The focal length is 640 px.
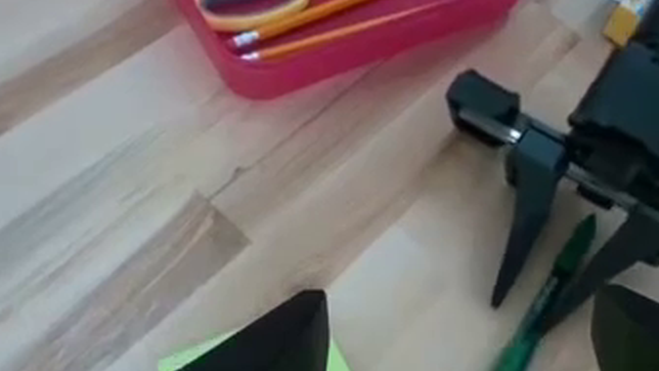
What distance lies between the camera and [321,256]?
1.083 ft

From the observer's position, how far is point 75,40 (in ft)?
1.261

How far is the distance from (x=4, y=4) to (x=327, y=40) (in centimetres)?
19.2

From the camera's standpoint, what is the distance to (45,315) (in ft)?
1.001

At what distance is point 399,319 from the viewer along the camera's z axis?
0.317 metres

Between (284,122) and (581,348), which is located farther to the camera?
(284,122)

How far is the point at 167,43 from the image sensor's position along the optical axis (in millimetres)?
389

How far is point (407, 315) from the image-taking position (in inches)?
12.53

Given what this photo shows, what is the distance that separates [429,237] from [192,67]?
0.170 meters

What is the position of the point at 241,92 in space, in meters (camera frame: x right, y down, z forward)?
(-0.048, -0.052, 0.368)

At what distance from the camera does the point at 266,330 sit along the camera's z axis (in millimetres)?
88

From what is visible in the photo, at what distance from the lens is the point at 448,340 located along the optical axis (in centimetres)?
31.3

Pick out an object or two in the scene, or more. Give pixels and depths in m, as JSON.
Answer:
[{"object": "orange pencil", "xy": [352, 0], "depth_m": 0.410}]

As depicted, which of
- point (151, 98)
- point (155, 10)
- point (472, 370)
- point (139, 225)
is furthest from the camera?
point (155, 10)

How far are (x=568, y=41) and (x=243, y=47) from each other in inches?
8.56

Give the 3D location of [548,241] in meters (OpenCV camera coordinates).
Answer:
(0.124, 0.032, 0.346)

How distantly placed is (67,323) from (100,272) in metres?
0.027

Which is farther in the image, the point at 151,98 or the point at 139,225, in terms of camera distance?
the point at 151,98
